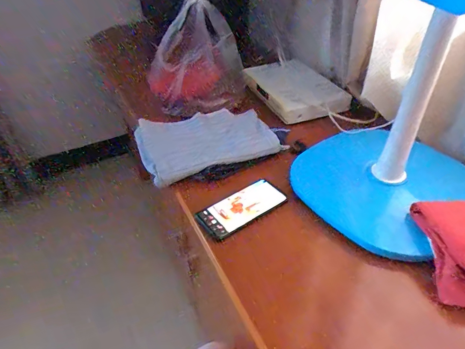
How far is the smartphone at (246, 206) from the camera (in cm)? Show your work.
Edge pixels: (204, 229), (275, 186)
Actual span across the view ≈ 14.8 cm
Span in pixels = √((275 - 204)² + (229 - 186)²) = 83 px
Focal length ≈ 330 px
Distance = focal length × actual span / span in pixels = 330 × 14.8 / 83 = 58.8 cm
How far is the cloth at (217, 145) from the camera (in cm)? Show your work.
Edge pixels: (140, 160), (265, 123)
Actual span across the view ≈ 29.1 cm
Span in pixels = √((265 - 140)² + (160 - 123)²) = 130 px
Distance = focal length × actual span / span in pixels = 330 × 29.1 / 130 = 73.9 cm
